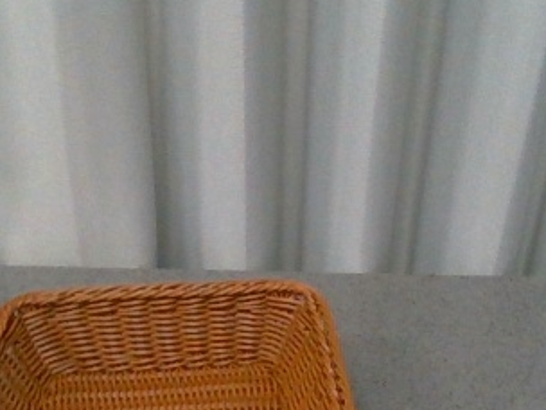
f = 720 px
**How far away does point [340, 26] sit from the point where this was shot? (Unit: m) Tell me briefly.**
Looking through the camera, point [340, 26] is about 0.631 meters away.

**How far is point [101, 135] located from point [383, 401]? (Unit: m) Tell me briefly.**
The vector from point [101, 135] to point [383, 401] has a length of 0.334 meters.

**Would you say point [300, 155] is behind point [383, 401], depth-wise, from the camera's view? Write 1 for yes and 0 for no.**
1

**depth of point [101, 135]
(Unit: m) Tell me briefly.**
Measured from the camera, point [101, 135] is 0.640 meters away.

**How much larger is the depth of point [200, 124] than that of point [381, 367]? (Unit: m) Tell me briefly.**
From the viewpoint, point [200, 124] is farther than point [381, 367] by approximately 0.093 meters.

**So how far is point [200, 124] from point [300, 155]? (Unit: m) Tell me briefly.**
The actual distance between point [200, 124] and point [300, 155] is close to 0.103 meters.

